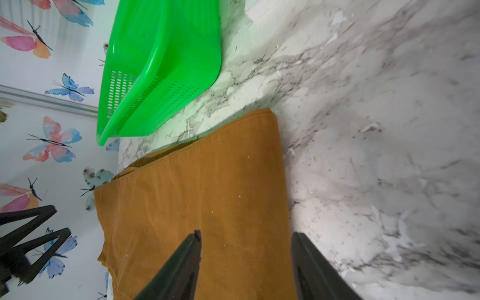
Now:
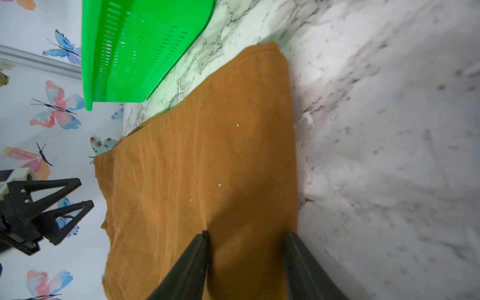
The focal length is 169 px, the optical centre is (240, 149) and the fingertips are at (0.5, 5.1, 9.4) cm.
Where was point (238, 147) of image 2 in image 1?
[250, 171]
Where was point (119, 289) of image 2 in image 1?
out of view
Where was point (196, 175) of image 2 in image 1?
[218, 193]
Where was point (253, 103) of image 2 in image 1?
[258, 143]
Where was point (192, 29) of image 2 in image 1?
[203, 86]
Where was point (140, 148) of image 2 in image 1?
[155, 177]
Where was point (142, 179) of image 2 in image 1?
[156, 204]
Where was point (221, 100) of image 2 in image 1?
[236, 141]
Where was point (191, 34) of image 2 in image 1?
[202, 88]
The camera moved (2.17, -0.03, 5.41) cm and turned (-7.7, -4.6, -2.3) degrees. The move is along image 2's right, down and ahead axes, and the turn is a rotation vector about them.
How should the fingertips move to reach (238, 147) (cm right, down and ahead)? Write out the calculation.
Same point in image 1: (250, 171)
Lens distortion: small
Corrected for the turn = (250, 171) rotated by (7.7, 4.6, 2.3) degrees = (263, 149)
Shift in x = 263 − 238 = 25 px
Pixels from centre = 263 − 240 = 23 px
Depth = (focal length × move right − pixels from centre × move ahead) / shift = (169 × 2.17 − 23 × 5.41) / 25 = (366.73 − 124.43) / 25 = 242.3 / 25 = 9.7 cm
Right of the camera = (x − centre x) × depth / focal length = (238 − 240) × 9.7 / 169 = -0.1 cm
Down from the camera = (y − centre y) × depth / focal length = (147 − 149) × 9.7 / 169 = -0.1 cm
Offset = (right, down, depth) − fingertips = (-0.1, -0.1, 9.7) − (0.5, 5.1, 9.4) = (-0.6, -5.2, 0.3) cm
Between the fingers? no
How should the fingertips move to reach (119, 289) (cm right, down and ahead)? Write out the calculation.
Same point in image 1: out of view, so can't triangulate
Estimated depth ≈ 21.7 cm
Right of the camera ≈ -15.6 cm
Down from the camera ≈ 16.9 cm
Offset = (right, down, depth) − fingertips = (-15.6, 16.9, 21.7) − (0.5, 5.1, 9.4) = (-16.1, 11.8, 12.3) cm
Between the fingers? no
